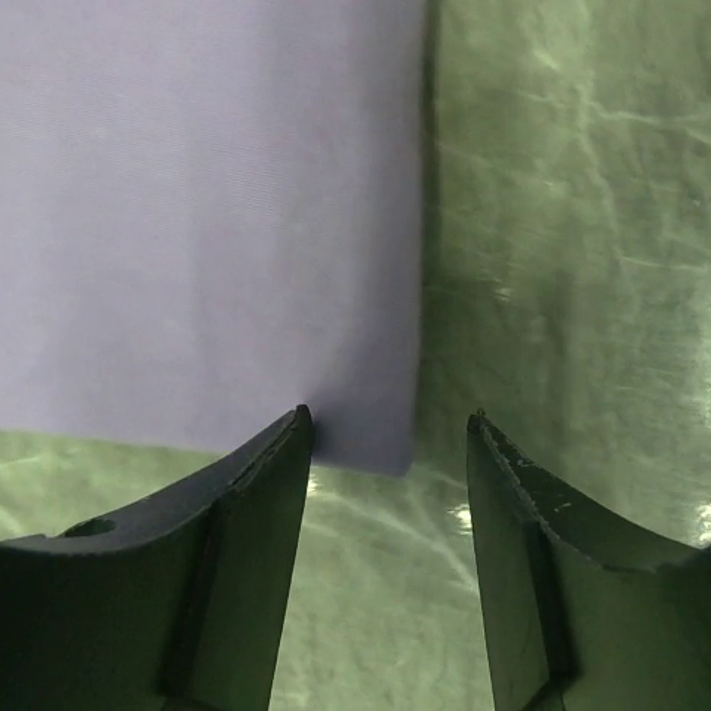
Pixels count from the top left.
depth from camera for the lavender cloth at x=177, y=208
17.1 cm
Which way is the lavender cloth at x=177, y=208 from the gripper, left or right?
Left
